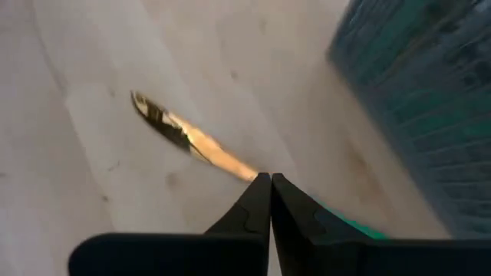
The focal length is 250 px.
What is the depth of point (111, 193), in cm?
18.8
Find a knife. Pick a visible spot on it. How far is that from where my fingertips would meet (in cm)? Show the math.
Where the fingertips would meet: at (270, 181), depth: about 10.9 cm
Knife: at (186, 136), depth: about 19.6 cm
Forward = object depth - fingertip depth = 19.6 - 10.9 = 8.7 cm
Right of the fingertips: about -5.8 cm
Down from the fingertips: about -2.1 cm
Distance = sqrt(forward^2 + right^2 + down^2) = sqrt(8.7^2 + (-5.8)^2 + (-2.1)^2) = 10.7 cm
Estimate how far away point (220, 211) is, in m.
0.184
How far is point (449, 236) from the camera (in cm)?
18.0
